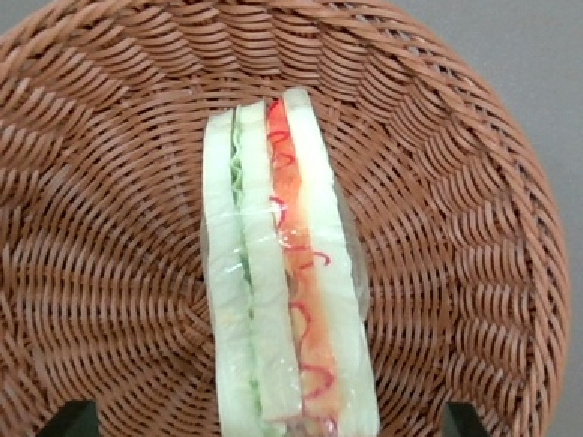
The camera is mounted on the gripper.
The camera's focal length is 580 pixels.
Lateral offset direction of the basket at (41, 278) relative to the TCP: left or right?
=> left
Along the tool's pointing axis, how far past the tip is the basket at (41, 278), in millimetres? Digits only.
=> 123
